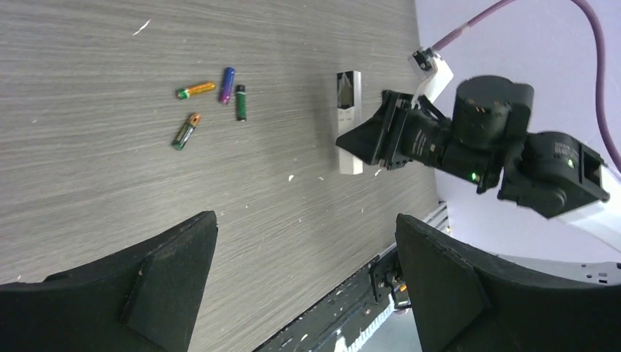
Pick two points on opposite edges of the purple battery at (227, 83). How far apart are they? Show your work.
Physical size ≈ 4.4 cm
Edges: (223, 103), (231, 67)
Size in the image = √((231 - 223)² + (103 - 67)²) = 37 px
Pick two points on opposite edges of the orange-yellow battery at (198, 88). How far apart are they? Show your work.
Physical size ≈ 4.3 cm
Edges: (177, 95), (214, 84)
Size in the image = √((214 - 177)² + (95 - 84)²) = 39 px
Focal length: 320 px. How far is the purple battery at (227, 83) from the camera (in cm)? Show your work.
Distance from the camera = focal length · physical size / size in the image = 320 · 4.4 / 37 = 38.1 cm
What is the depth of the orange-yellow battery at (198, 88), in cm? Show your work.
Distance from the camera = focal length · physical size / size in the image = 320 · 4.3 / 39 = 35.3 cm
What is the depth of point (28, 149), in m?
0.238
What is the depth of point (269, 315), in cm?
40.6
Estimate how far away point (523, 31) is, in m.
0.672
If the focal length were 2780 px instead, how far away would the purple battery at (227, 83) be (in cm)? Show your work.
Distance from the camera = focal length · physical size / size in the image = 2780 · 4.4 / 37 = 330.6 cm
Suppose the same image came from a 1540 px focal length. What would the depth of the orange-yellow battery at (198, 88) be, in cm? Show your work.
Distance from the camera = focal length · physical size / size in the image = 1540 · 4.3 / 39 = 169.8 cm
